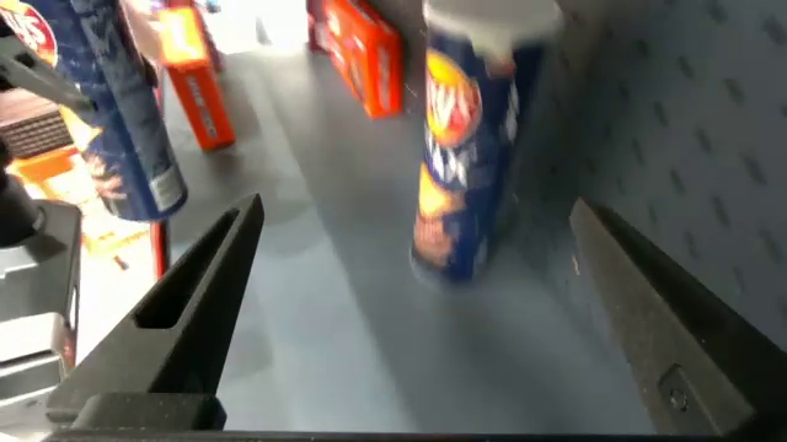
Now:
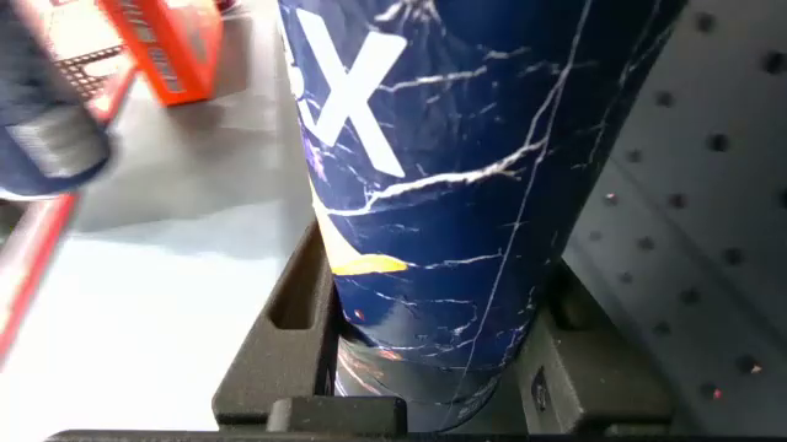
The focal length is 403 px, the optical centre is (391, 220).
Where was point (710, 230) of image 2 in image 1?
[541, 183]
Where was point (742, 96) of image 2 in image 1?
[541, 129]
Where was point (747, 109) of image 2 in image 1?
[544, 134]
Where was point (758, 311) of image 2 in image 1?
[560, 212]
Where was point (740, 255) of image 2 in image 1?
[552, 191]
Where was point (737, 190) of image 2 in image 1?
[546, 165]
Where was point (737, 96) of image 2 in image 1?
[540, 129]
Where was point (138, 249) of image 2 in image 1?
hidden
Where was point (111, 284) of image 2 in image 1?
hidden
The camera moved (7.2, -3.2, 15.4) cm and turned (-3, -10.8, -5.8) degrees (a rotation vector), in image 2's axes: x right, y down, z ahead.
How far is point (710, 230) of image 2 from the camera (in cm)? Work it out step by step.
In image 1: (541, 183)
Lens distortion: small
Without the rotation = (541, 183) rotated by (3, 10.8, 5.8) degrees = (641, 178)
Parallax in x = 641 - 710 = -69 px
Pixels from centre = 641 - 391 = 250 px
Depth = (focal length · move right - pixels from centre · move ahead) / parallax = (403 · 7.2 - 250 · 15.4) / (-69) = (2901.6 - 3850) / (-69) = -948.4 / (-69) = 13.7 cm
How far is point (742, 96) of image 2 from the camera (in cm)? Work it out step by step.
In image 1: (541, 129)
Lens distortion: small
Without the rotation = (541, 129) rotated by (3, 10.8, 5.8) degrees = (649, 118)
Parallax in x = 649 - 742 = -93 px
Pixels from centre = 649 - 391 = 258 px
Depth = (focal length · move right - pixels from centre · move ahead) / parallax = (403 · 7.2 - 258 · 15.4) / (-93) = (2901.6 - 3973.2) / (-93) = -1071.6 / (-93) = 11.5 cm
